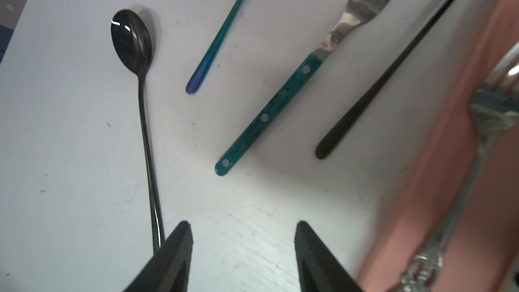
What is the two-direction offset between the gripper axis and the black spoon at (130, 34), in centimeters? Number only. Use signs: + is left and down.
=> 10.3, -7.1
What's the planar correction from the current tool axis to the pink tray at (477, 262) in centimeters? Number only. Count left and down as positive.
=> -14.5, 4.2
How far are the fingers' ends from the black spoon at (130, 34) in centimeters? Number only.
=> 18.0
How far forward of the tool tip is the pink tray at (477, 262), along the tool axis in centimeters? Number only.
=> 1.2
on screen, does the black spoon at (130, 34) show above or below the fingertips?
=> above
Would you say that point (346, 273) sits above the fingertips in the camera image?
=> no
